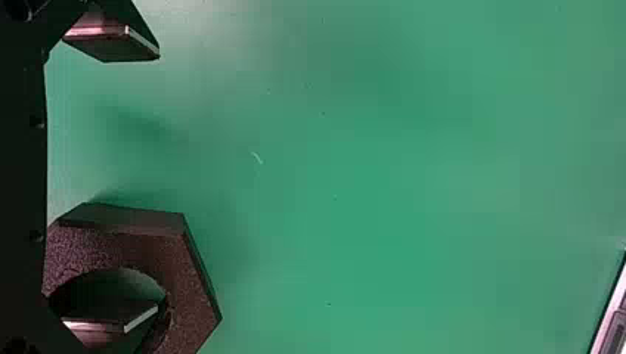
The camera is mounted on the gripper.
What's the additional depth of point (585, 188) compared with point (363, 149)? Use millimeters.

Roughly 124 millimeters

Tell me if point (440, 286) is beyond 600 millimeters from the camera.

No

Quick sanity check: point (467, 46) more than 200 millimeters out from the camera?

Yes

What's the camera depth reading for point (501, 216)? Use millimeters.

Roughly 311 millimeters

camera to point (288, 189) distance pls
Use millimeters.

Roughly 220 millimeters

Can you estimate how far point (501, 216) is from point (440, 286)? Use millimeters.

Roughly 96 millimeters

Report the depth value at point (309, 68). Use millimeters.

Roughly 219 millimeters

